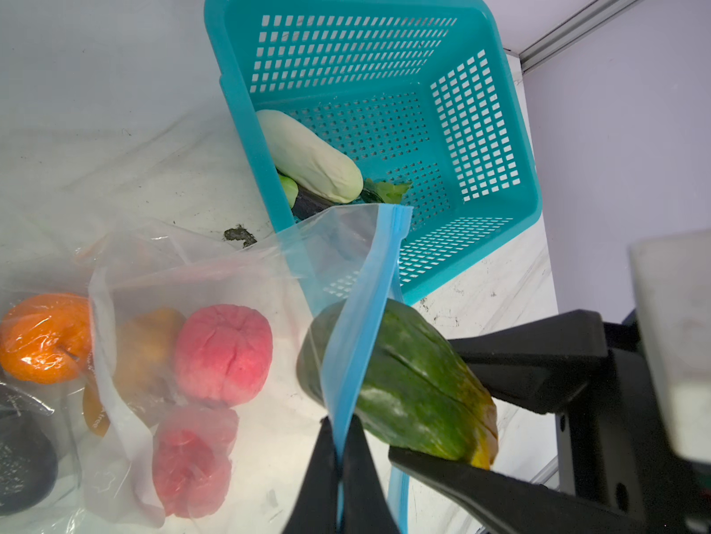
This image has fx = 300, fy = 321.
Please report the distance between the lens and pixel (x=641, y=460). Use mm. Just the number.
95
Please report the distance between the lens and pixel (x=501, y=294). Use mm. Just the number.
517
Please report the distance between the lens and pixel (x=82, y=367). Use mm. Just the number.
205
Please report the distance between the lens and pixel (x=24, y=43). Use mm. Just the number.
218
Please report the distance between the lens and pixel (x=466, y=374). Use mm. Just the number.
125
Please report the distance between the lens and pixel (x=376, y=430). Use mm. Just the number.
112
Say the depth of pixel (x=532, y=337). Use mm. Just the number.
128
